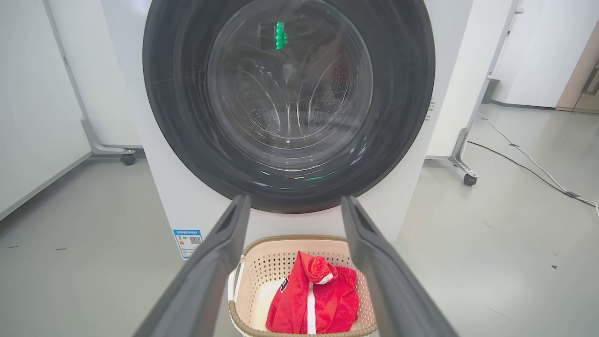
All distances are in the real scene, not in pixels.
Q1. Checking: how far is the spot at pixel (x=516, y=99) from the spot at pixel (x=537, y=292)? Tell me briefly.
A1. 3.195 meters

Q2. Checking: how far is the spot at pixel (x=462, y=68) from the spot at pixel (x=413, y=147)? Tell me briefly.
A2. 0.765 meters

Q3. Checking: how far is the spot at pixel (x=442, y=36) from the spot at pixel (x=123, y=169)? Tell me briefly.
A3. 1.302 meters

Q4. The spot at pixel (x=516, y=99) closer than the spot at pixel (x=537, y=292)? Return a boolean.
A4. false

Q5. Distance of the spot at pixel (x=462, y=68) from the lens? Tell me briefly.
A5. About 0.938 meters from the camera.

